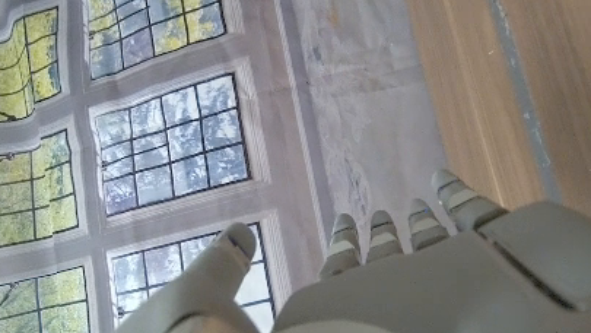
Range to pixel (97, 89), in centimetres?

That's 62.9 cm.

nearer the camera? pixel (298, 29) or pixel (67, 25)

Pixel (298, 29) is nearer the lens.

If I'm looking through this camera, how far away is pixel (48, 171), in centimetres?

Approximately 65.5 cm.

Pixel (63, 298) is how far from the camera, in centimetres?

Approximately 61.4 cm.

Give me the range from the camera to pixel (273, 40). [centimetres]

The depth is 54.4 cm.

